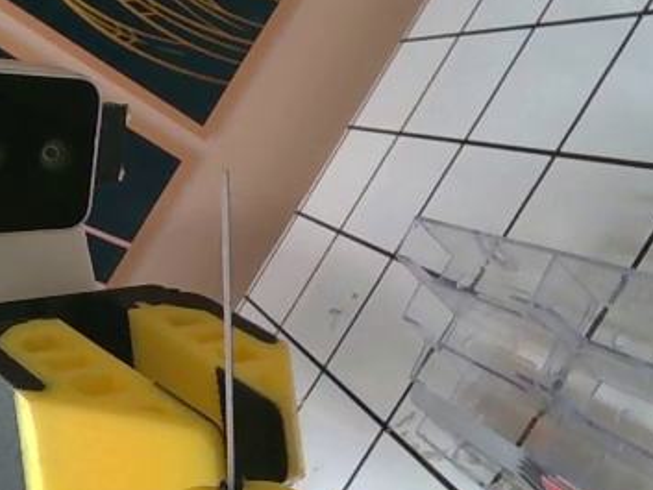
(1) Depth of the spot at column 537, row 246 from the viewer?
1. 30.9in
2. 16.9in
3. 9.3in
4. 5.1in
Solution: 2.
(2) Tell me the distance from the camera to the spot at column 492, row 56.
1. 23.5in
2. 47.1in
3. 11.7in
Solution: 1.
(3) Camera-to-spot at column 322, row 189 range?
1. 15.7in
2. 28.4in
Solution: 2.
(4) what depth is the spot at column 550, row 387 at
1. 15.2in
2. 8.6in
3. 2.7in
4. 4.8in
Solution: 1.
